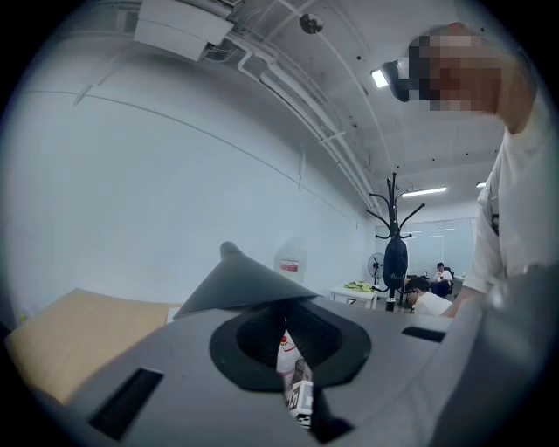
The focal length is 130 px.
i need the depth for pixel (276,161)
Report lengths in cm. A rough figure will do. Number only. 149
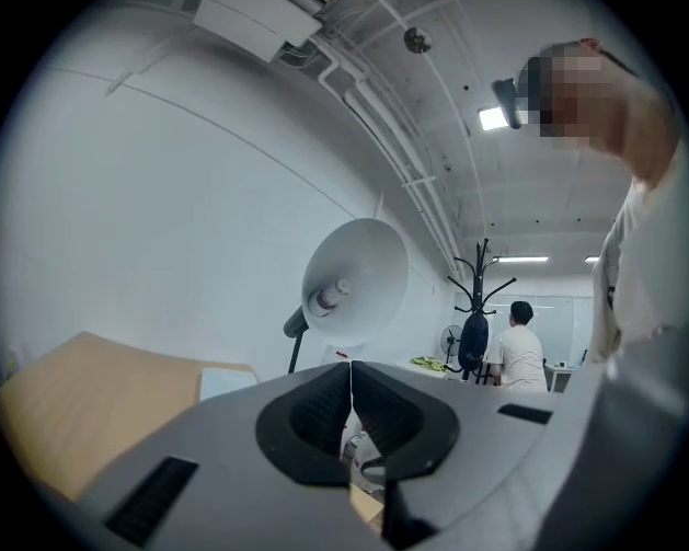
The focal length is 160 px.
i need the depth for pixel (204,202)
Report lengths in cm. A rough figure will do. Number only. 73
